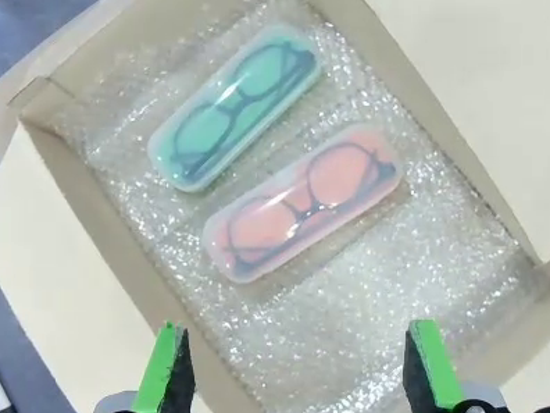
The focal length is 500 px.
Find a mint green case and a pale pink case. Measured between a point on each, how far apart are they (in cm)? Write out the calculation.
Mint green case: pixel (234, 107), depth ≈ 43.0 cm
Pale pink case: pixel (306, 202), depth ≈ 41.3 cm
Gap in the image plane ≈ 10.3 cm
Depth gap = 43.0 - 41.3 = 1.7 cm
Total distance = √(gap in the image plane² + depth gap²) = √(10.3² + 1.7²) = 10.4 cm
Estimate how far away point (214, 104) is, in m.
0.433
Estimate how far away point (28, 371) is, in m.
1.386
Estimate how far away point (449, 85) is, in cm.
35.2
